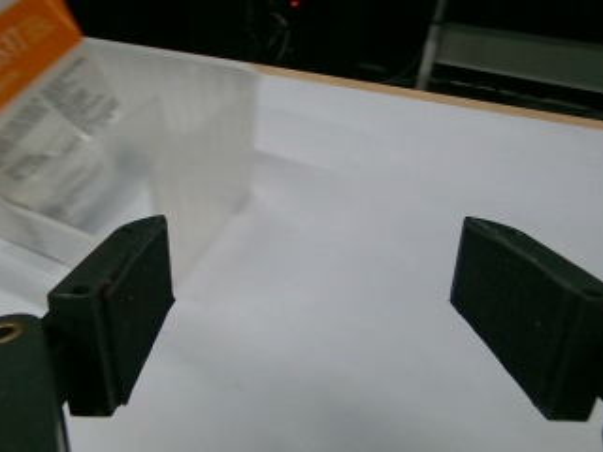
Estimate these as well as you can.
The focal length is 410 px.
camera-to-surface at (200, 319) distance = 9in
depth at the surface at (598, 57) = 55in
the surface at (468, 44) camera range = 61in
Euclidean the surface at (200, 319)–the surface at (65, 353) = 7in
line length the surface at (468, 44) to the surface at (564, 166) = 55in
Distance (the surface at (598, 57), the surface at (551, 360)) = 68in
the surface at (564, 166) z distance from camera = 14in
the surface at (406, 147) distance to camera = 15in
